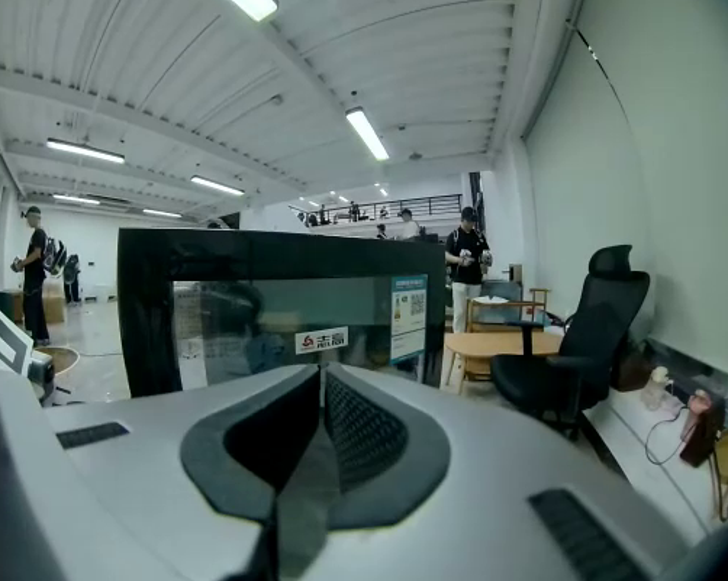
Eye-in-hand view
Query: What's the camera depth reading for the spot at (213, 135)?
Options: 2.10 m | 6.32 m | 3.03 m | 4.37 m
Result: 2.10 m
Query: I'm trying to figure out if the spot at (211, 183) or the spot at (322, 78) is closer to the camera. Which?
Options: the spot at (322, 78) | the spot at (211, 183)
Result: the spot at (322, 78)
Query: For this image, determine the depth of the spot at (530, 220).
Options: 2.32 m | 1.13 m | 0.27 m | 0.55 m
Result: 2.32 m
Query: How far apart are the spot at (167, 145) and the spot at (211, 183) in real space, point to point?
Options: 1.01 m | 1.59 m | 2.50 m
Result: 1.01 m
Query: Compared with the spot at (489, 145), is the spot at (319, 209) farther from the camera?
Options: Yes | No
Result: Yes
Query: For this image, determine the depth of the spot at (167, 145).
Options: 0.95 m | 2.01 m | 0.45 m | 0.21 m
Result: 2.01 m
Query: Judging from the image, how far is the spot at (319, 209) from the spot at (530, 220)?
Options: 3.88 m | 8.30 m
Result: 3.88 m
